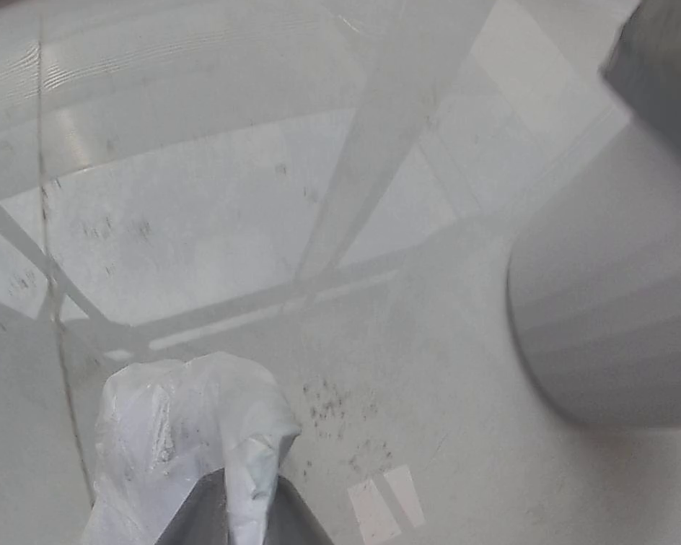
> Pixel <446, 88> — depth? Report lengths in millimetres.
344
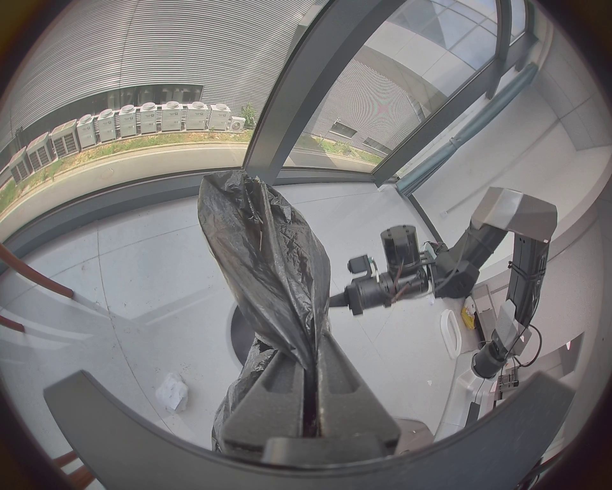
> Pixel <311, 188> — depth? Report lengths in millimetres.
992
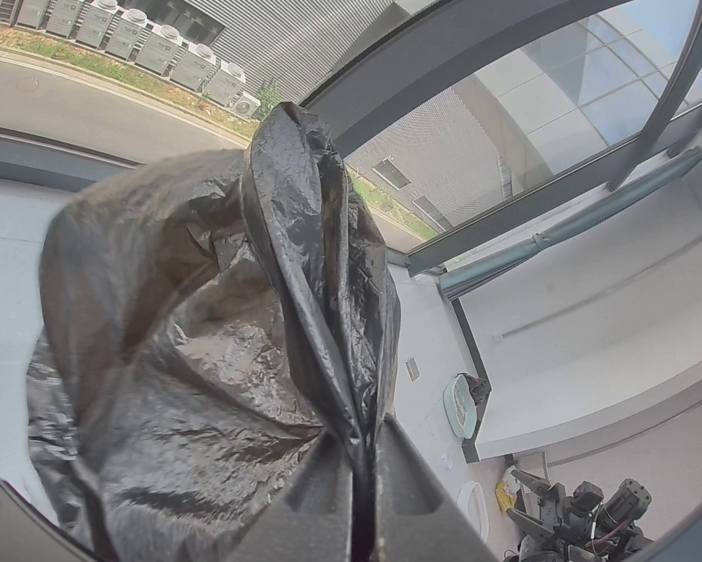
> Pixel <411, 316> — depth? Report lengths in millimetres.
1641
